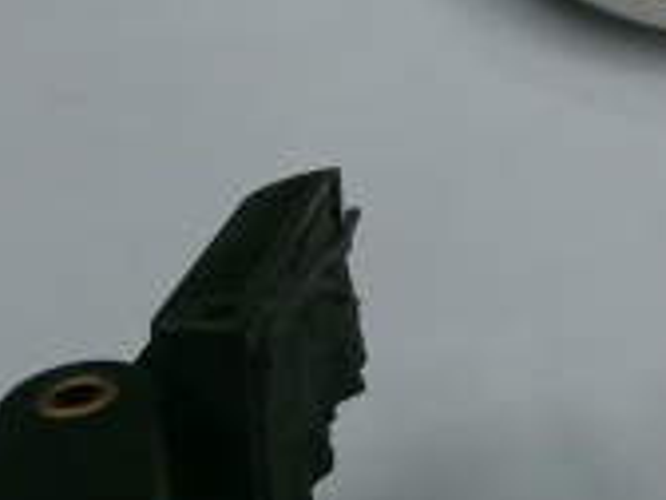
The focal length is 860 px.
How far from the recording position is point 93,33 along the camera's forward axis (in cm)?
30.7

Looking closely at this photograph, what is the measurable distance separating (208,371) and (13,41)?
0.26 meters

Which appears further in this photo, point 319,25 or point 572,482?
point 319,25

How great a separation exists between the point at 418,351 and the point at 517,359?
0.02 meters

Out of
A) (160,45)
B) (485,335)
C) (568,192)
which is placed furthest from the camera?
(160,45)

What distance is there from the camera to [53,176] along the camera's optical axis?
260 mm

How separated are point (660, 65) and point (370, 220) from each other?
4.50 inches

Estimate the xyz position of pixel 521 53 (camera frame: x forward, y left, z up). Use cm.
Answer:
(27.9, -6.3, 6.5)

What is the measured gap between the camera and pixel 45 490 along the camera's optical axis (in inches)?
2.51

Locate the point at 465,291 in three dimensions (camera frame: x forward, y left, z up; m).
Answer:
(0.216, -0.034, -0.011)

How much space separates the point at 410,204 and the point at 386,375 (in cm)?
5.6

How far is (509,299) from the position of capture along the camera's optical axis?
0.21 metres

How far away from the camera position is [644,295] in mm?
208

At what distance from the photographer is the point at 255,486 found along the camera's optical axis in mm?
77

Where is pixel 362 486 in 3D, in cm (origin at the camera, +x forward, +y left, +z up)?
(18.4, -0.7, -4.9)

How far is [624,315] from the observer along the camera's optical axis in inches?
8.06

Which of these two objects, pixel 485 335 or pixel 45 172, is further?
pixel 45 172

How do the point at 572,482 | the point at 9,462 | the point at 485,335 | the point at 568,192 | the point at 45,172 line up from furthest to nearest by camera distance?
1. the point at 45,172
2. the point at 568,192
3. the point at 485,335
4. the point at 572,482
5. the point at 9,462

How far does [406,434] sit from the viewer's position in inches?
7.53

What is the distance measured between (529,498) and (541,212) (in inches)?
3.27

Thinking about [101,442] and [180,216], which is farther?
[180,216]

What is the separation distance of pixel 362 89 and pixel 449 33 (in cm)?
4.1

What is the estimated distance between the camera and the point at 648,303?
0.21m
